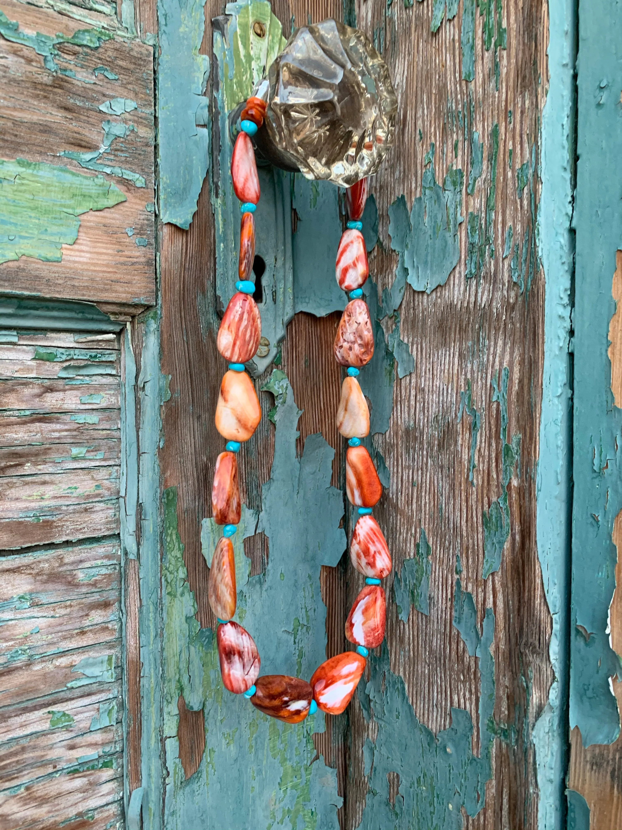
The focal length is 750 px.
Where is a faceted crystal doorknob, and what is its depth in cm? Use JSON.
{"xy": [328, 105], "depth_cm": 24.3}
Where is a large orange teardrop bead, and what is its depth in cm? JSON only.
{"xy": [222, 580], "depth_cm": 26.6}
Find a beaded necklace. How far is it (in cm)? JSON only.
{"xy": [357, 461], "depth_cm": 29.0}
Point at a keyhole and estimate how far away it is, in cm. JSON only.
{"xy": [258, 278], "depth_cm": 29.6}
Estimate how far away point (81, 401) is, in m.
0.262
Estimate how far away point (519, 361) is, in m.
0.253
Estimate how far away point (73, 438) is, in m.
0.260
